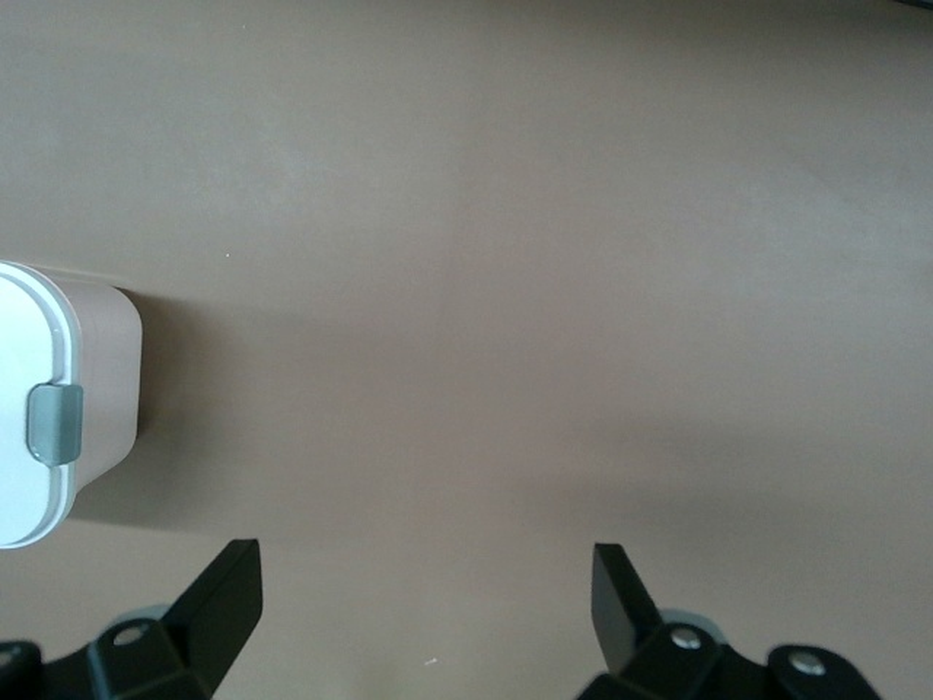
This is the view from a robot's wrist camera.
Would lining up on the lid at (40, 336) mean heading right?
No
How far ahead of your fingertips is the lid at (40, 336), counting only the way the gripper faces?
277 millimetres
